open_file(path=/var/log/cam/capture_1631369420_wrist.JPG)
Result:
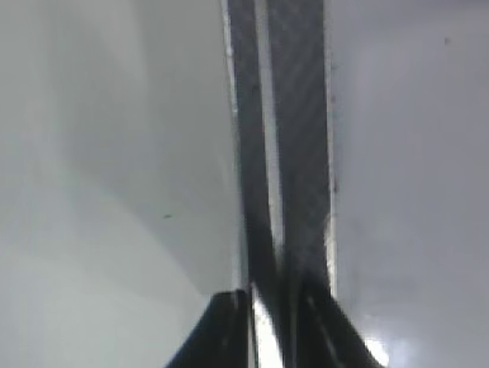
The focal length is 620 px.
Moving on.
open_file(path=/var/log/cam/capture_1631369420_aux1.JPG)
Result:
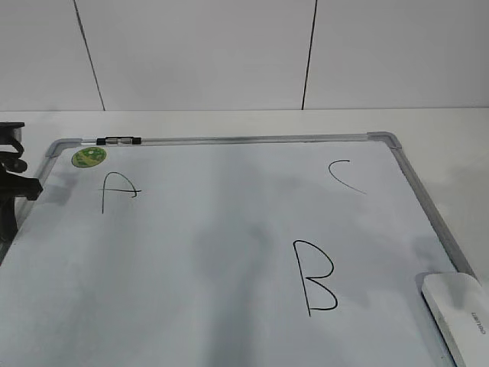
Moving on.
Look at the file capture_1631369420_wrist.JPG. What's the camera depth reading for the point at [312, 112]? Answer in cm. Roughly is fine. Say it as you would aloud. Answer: Eleven centimetres.
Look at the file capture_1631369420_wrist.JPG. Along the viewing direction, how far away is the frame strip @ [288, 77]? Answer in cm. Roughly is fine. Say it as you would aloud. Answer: Eleven centimetres.
